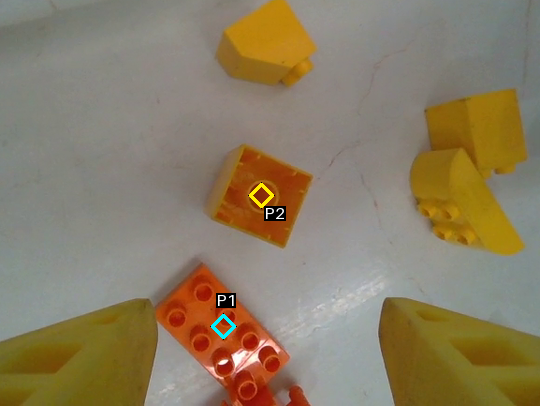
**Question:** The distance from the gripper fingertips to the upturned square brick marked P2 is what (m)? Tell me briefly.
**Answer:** 0.062 m, roughly.

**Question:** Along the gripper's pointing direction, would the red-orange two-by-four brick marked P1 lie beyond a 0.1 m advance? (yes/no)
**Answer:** No

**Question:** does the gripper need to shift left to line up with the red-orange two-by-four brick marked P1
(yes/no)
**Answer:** Yes

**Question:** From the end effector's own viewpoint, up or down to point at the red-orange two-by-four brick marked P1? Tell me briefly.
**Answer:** It has to go down to point at the red-orange two-by-four brick marked P1.

